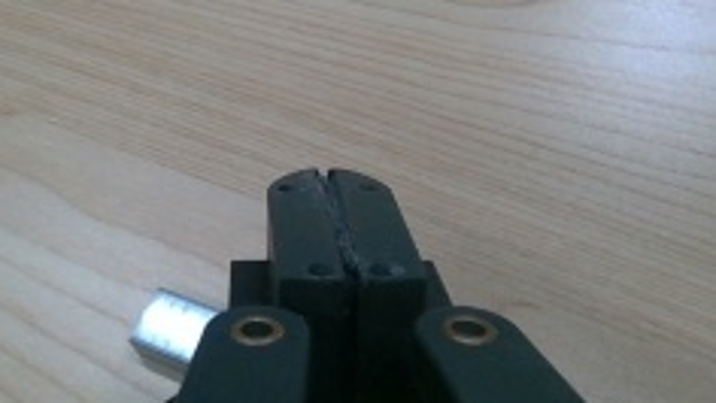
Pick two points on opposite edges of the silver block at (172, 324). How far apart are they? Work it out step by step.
Real size ≈ 1.5 cm
Opposite edges: (151, 364), (187, 298)
Size in the image = √((187 - 151)² + (364 - 298)²) = 75 px
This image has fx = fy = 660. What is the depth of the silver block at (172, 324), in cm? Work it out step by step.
Distance = focal length × real size / size in the image = 660 × 1.5 / 75 = 13.2 cm
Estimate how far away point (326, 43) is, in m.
0.18
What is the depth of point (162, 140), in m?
0.17
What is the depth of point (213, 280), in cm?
14.3
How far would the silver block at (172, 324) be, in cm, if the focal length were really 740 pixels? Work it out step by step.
Distance = focal length × real size / size in the image = 740 × 1.5 / 75 = 14.8 cm
